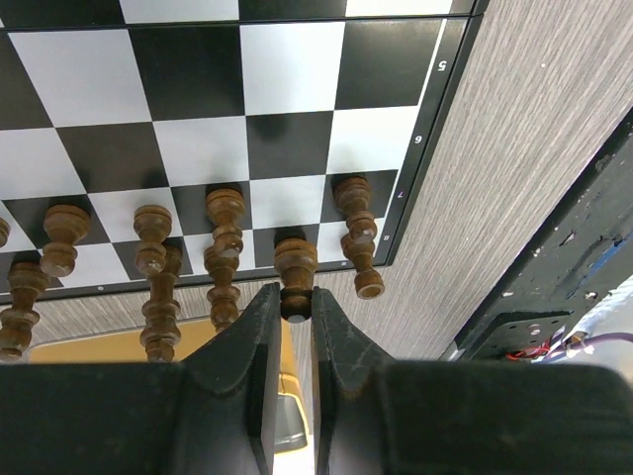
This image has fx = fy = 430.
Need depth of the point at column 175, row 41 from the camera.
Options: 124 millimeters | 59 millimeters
124 millimeters
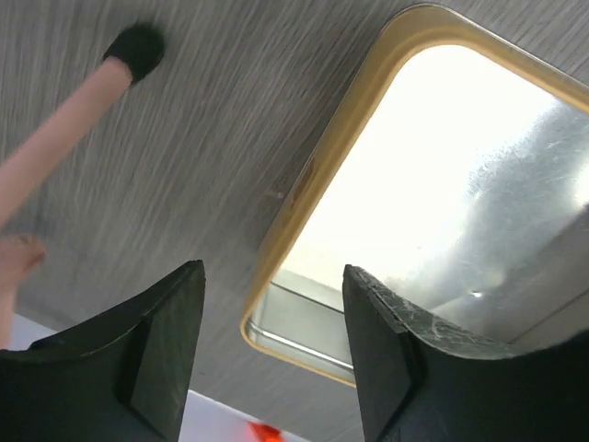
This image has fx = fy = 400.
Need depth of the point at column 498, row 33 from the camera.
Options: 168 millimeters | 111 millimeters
168 millimeters
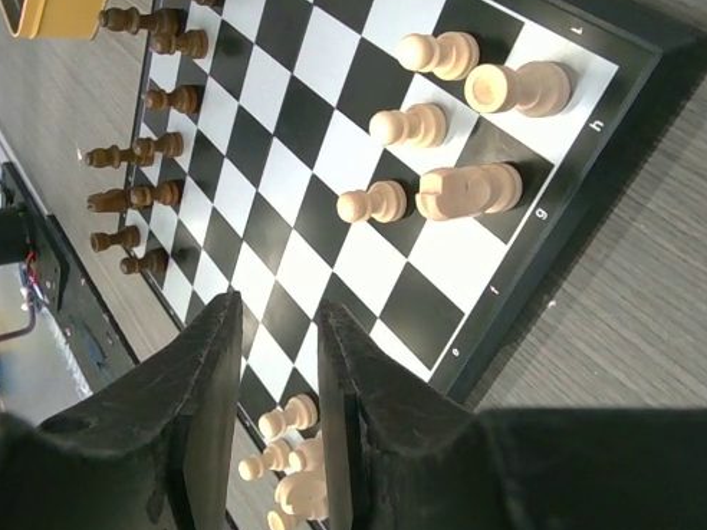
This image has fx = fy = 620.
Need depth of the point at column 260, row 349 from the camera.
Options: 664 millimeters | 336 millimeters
336 millimeters
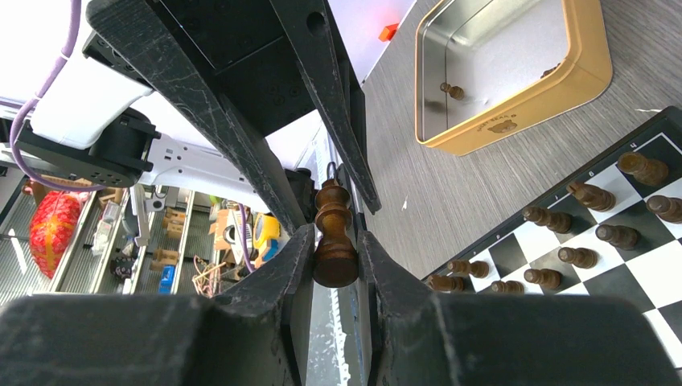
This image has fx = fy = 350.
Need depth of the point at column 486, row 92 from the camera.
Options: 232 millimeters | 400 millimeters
400 millimeters
